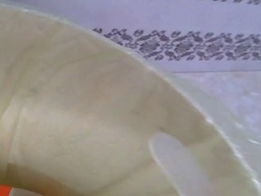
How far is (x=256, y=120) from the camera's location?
61.1 cm

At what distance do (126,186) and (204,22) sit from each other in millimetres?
323

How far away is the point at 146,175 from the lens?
0.713 ft

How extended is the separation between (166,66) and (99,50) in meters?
0.405

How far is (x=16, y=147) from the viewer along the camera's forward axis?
26.5 centimetres

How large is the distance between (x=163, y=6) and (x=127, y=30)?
0.189 feet

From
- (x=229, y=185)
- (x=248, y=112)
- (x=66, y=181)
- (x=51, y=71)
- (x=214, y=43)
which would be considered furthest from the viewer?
(x=248, y=112)

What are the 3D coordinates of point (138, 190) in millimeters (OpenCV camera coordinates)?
(5, 58, 230)

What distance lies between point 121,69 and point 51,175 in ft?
0.450

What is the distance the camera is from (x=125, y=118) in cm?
20.1

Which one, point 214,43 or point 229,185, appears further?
point 214,43

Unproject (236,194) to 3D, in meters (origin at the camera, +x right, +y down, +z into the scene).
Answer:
(0.049, 0.045, 0.169)

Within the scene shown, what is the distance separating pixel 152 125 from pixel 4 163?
150 mm

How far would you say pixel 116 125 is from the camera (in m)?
0.209

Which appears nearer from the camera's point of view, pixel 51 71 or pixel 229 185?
pixel 229 185

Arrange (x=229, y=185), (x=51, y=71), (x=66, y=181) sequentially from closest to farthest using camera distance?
(x=229, y=185), (x=51, y=71), (x=66, y=181)

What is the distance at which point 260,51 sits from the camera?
24.27 inches

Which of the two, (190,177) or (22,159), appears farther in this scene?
(22,159)

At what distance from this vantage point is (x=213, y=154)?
0.571 feet

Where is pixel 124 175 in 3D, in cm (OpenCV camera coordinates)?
(-0.4, 4.9, 23.2)

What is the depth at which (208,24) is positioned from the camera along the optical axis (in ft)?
1.636

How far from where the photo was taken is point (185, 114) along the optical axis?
17.6 centimetres

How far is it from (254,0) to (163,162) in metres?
0.356
